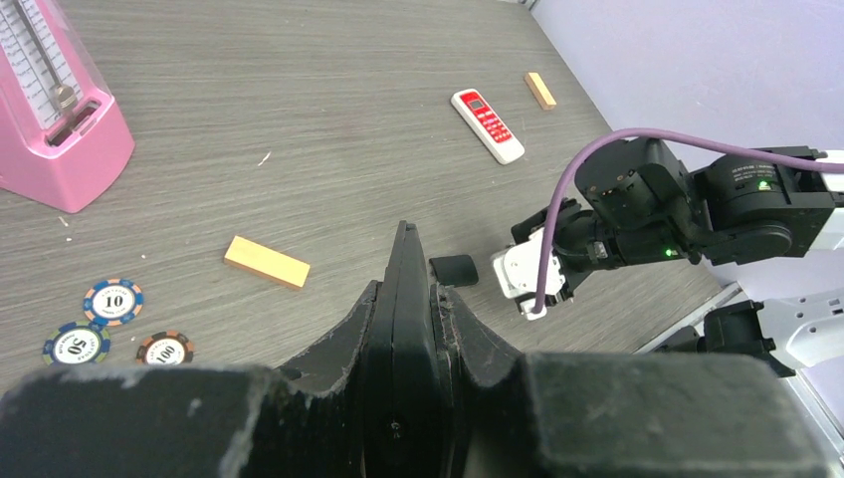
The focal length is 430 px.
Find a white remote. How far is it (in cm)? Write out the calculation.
Pixel: (497, 136)
Edges: (460, 91), (515, 160)
Size in the image = sqrt((515 - 460)^2 + (160 - 91)^2) = 88 px
Physical size ≈ 13.4 cm
Distance from the camera = focal length * physical size / size in the image = 430 * 13.4 / 88 = 65.5 cm
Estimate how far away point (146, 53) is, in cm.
47.1
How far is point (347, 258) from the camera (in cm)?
45.8
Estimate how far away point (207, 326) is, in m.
0.370
